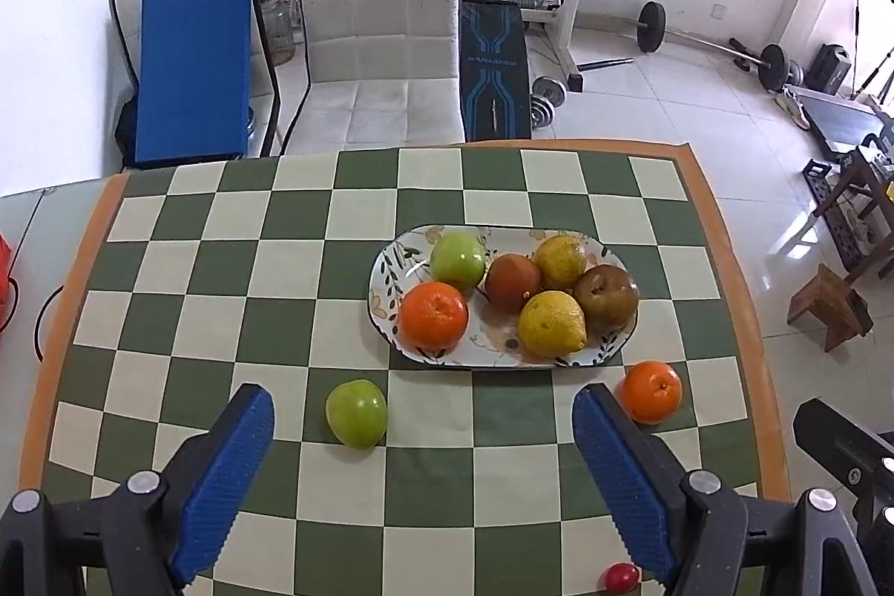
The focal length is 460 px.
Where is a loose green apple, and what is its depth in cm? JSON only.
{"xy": [356, 412], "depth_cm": 36.0}
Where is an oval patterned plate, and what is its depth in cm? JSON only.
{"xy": [389, 273], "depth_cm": 46.2}
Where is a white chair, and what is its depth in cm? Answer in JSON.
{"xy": [380, 35], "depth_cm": 103.4}
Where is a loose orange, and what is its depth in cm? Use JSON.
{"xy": [651, 392], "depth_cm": 36.5}
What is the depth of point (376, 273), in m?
0.452
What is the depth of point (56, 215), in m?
0.534
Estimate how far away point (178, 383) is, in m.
0.414
